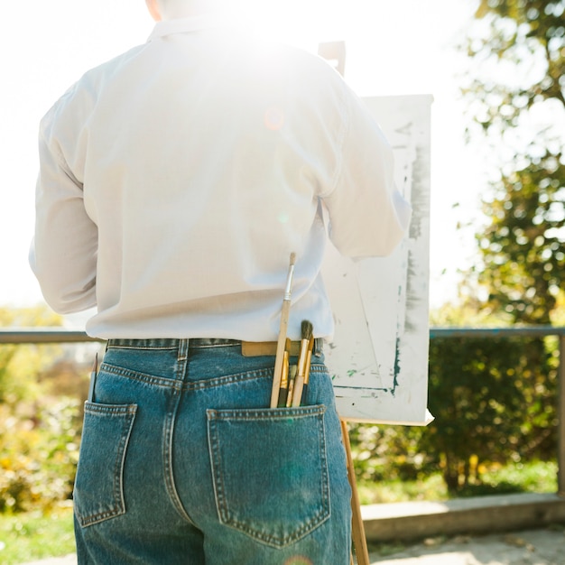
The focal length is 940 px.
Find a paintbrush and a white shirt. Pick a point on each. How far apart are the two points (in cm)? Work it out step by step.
Paintbrush: at (282, 338), depth ≈ 136.8 cm
White shirt: at (206, 187), depth ≈ 137.0 cm
Gap across the image ≈ 24.6 cm
Depth gap = 137.0 − 136.8 = 0.2 cm
Distance = √(gap across the image² + depth gap²) = √(24.6² + 0.2²) = 24.6 cm
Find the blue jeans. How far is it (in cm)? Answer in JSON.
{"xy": [209, 461], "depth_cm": 132.2}
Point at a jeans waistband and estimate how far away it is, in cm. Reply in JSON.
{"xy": [192, 343], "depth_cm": 138.0}
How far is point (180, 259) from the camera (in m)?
1.374
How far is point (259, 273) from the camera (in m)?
1.395
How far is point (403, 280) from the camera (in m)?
1.993
